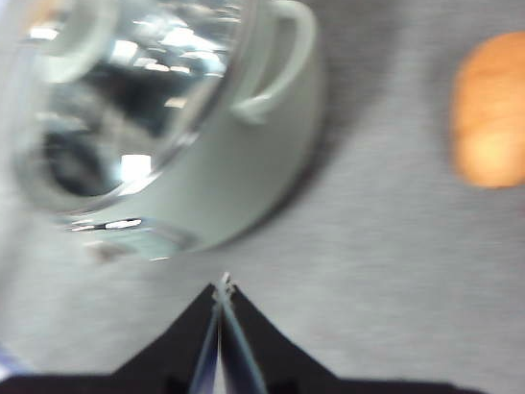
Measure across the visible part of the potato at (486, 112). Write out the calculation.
Real size ≈ 8.9 cm
Opposite edges: (486, 40), (486, 187)
Size in the image = 187 - 40 = 147 px
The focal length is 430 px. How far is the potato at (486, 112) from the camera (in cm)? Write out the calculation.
Depth = focal length × real size / size in the image = 430 × 8.9 / 147 = 26.0 cm
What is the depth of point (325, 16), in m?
0.396
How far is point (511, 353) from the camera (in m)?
0.253
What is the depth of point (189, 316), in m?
0.104
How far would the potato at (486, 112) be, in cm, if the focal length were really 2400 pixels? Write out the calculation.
Depth = focal length × real size / size in the image = 2400 × 8.9 / 147 = 145.3 cm
